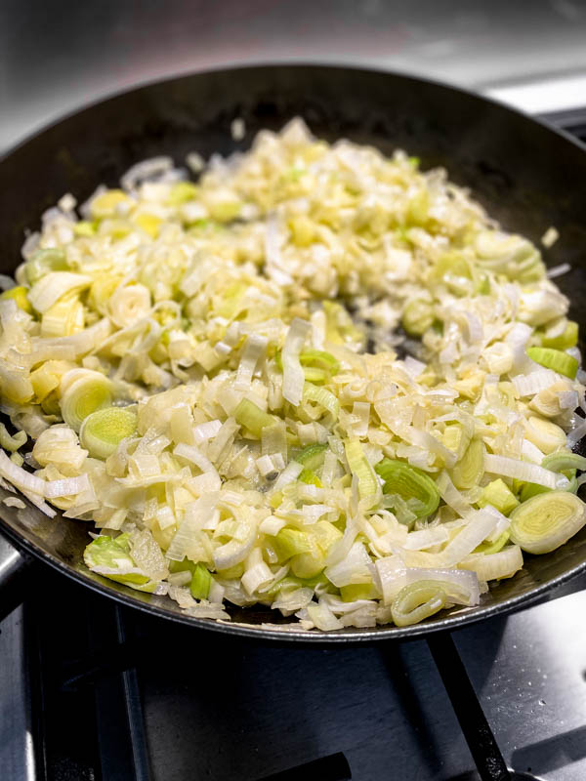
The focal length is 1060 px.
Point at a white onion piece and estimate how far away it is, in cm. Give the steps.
Pixel: (293, 360)
Edges: (290, 403), (298, 317)
Apparent span = √((298 − 290)² + (403 − 317)²) = 86 px
True span ≈ 3.4 cm
Depth = focal length × true span ÷ apparent span = 1060 × 3.4 ÷ 86 = 41.9 cm
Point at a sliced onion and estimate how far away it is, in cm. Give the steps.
Pixel: (523, 472)
Edges: (484, 460), (566, 483)
Apparent span = √((566 − 484)² + (483 − 460)²) = 85 px
True span ≈ 3.3 cm
Depth = focal length × true span ÷ apparent span = 1060 × 3.3 ÷ 85 = 41.2 cm
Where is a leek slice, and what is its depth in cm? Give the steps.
Pixel: (116, 562)
Edges: (90, 543), (153, 590)
Apparent span = √((153 − 90)² + (590 − 543)²) = 79 px
True span ≈ 2.8 cm
Depth = focal length × true span ÷ apparent span = 1060 × 2.8 ÷ 79 = 37.6 cm
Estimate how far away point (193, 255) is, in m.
0.476
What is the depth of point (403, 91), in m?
0.536
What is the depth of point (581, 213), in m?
0.495
